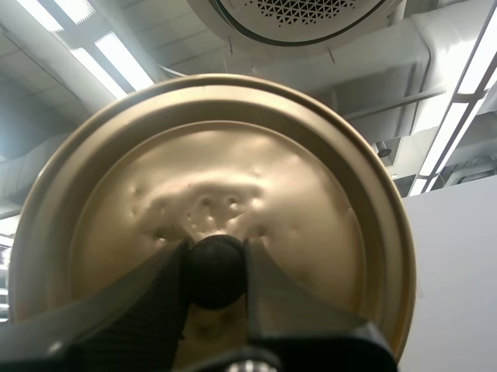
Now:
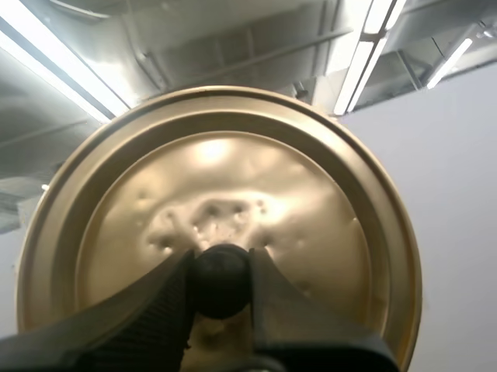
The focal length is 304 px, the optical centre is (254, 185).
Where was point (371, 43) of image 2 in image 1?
[466, 104]
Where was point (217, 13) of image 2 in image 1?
[305, 77]
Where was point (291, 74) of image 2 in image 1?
[374, 133]
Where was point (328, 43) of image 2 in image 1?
[416, 103]
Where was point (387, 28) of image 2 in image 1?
[486, 88]
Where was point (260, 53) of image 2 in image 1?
[343, 113]
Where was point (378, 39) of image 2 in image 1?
[475, 100]
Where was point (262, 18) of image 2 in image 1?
[347, 80]
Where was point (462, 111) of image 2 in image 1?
out of view
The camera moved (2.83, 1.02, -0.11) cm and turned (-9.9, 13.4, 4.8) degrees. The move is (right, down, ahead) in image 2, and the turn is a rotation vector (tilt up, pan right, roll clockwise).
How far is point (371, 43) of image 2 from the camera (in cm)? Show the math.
In image 1: (466, 104)
Lens distortion: small
Corrected for the turn = (466, 104) rotated by (9.9, -13.4, -4.8) degrees = (374, 44)
Shift in x = 374 - 371 = 3 px, too small to triangulate
Depth ≈ 185.4 cm
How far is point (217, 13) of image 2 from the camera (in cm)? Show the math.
In image 1: (305, 77)
Lens distortion: small
Corrected for the turn = (305, 77) rotated by (9.9, -13.4, -4.8) degrees = (222, 13)
Shift in x = 222 - 217 = 5 px, too small to triangulate
Depth ≈ 159.4 cm
